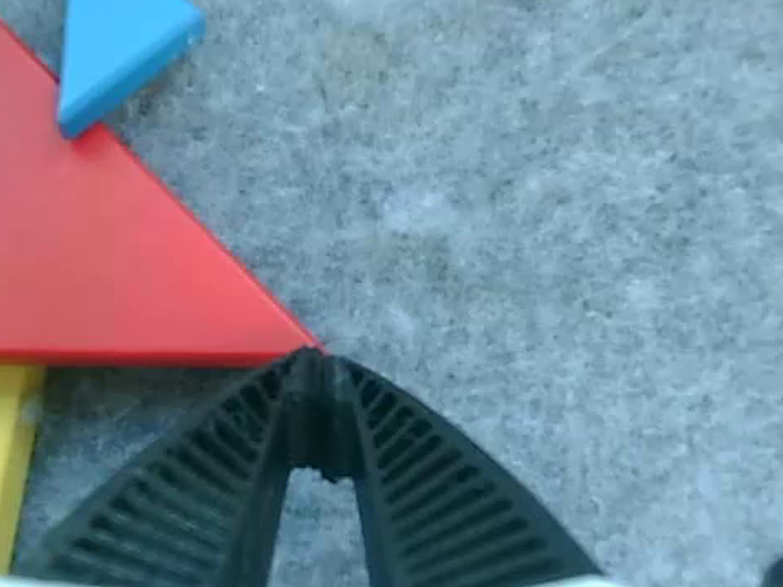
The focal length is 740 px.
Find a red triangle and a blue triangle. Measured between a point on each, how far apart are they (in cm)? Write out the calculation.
Red triangle: at (66, 258), depth ≈ 12.6 cm
Blue triangle: at (129, 23), depth ≈ 13.5 cm
Difference across the image ≈ 4.3 cm
Depth difference = 13.5 − 12.6 = 0.9 cm
Straight-line distance = √(difference across the image² + depth difference²) = √(4.3² + 0.9²) = 4.4 cm
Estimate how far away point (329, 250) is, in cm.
13.6
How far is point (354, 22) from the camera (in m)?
0.14
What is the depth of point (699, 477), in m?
0.12
